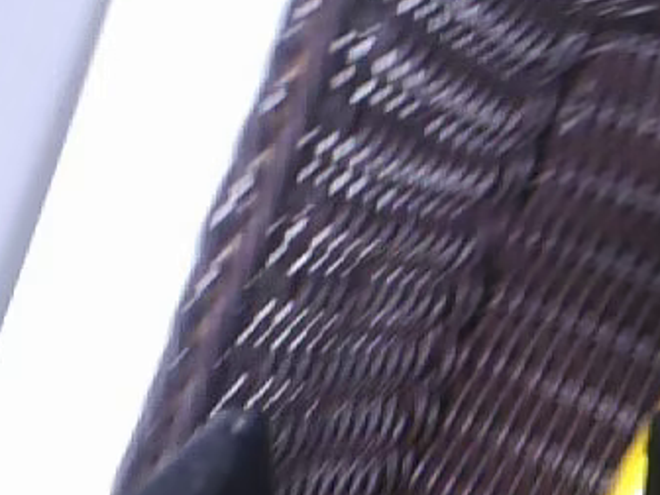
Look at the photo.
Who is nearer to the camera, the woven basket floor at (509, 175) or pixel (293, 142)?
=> pixel (293, 142)
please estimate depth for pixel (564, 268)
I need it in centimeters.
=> 30cm
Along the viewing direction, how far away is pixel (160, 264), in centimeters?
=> 38cm
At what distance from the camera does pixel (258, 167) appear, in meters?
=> 0.26m
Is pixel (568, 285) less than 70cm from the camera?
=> yes
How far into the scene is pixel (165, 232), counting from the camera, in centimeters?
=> 38cm
